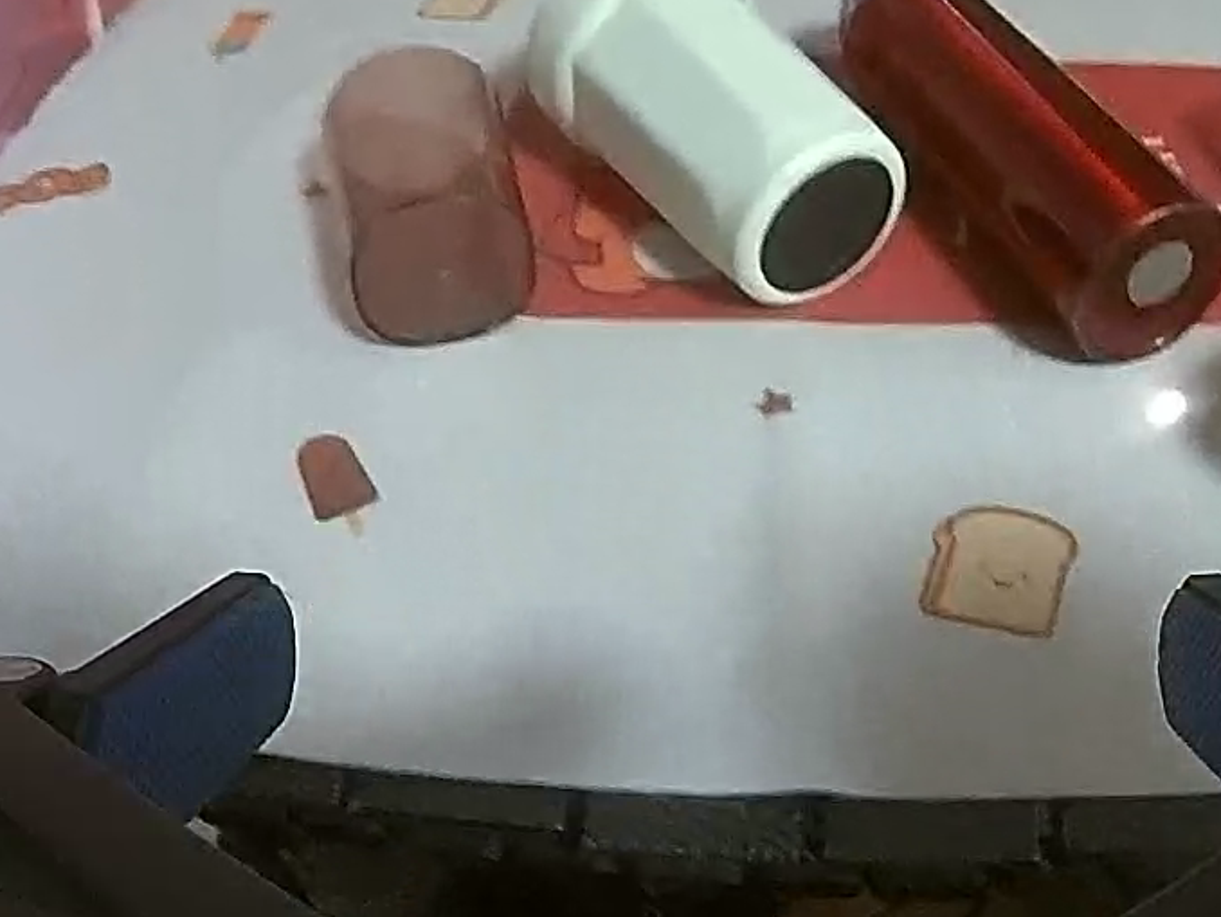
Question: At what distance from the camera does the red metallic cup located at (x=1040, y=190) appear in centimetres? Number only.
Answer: 44.0

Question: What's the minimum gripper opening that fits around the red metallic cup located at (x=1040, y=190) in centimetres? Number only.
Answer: 7.6

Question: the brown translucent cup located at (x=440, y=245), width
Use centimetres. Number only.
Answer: 5.8

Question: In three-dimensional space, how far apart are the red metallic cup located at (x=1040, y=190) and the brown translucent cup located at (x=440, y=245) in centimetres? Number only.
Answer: 19.9

